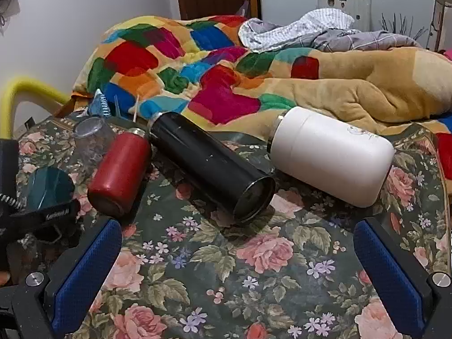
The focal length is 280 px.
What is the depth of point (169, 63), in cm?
85.7
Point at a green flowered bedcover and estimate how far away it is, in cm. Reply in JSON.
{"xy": [212, 323], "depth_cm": 22.2}
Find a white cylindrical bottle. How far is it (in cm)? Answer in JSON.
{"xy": [346, 161], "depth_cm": 27.0}
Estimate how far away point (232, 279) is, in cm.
25.6
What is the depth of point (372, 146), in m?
0.264
